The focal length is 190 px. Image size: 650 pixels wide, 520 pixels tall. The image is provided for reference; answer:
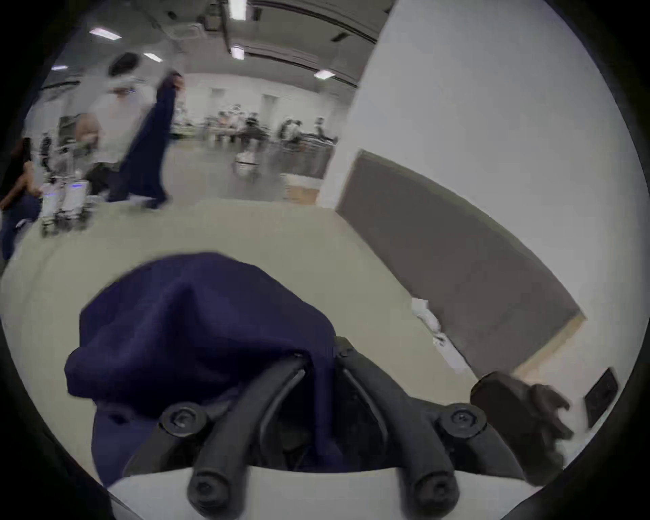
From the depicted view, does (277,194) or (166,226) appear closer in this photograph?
(166,226)

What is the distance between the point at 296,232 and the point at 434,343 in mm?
634

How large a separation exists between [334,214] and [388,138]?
0.51 metres

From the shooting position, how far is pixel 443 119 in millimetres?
542

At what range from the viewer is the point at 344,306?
518 mm

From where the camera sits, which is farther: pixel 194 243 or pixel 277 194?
pixel 277 194

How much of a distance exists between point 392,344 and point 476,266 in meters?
0.32

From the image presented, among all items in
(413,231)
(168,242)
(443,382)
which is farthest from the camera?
(413,231)

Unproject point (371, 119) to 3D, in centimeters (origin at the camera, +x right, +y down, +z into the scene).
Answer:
(27.0, -82.0, 90.4)

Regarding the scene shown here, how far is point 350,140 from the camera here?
3.534ft

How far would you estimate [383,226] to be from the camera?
0.72 meters

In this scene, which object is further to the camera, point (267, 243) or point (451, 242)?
point (267, 243)

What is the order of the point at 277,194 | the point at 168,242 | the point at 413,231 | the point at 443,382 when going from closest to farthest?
1. the point at 443,382
2. the point at 168,242
3. the point at 413,231
4. the point at 277,194

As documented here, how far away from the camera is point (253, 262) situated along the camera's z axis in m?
0.53

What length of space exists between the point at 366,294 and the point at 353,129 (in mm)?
1051

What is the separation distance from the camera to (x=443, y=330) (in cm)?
51.1

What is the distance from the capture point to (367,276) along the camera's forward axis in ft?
2.21

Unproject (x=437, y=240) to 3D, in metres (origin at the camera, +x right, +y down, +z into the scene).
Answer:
(0.349, -0.062, 0.535)

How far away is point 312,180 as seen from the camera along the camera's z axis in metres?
3.52

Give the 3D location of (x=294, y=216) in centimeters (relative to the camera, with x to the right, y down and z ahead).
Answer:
(-14.3, -20.4, 87.0)

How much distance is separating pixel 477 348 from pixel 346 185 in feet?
2.89

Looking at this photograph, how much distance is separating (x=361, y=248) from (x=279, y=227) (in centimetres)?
35.7

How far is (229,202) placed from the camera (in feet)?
2.60
